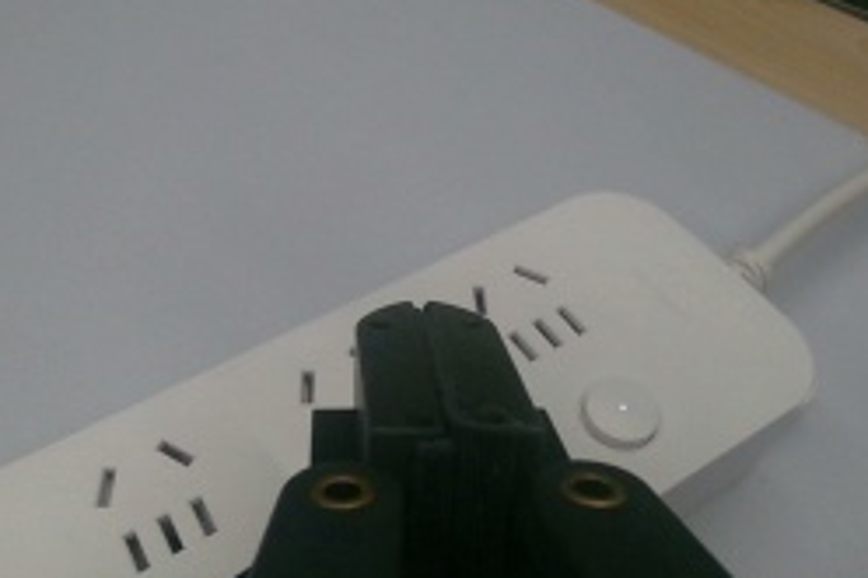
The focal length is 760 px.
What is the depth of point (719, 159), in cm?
23.2
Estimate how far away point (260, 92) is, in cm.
26.1
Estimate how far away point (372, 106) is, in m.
0.255
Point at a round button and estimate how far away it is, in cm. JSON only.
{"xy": [621, 411], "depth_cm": 14.6}
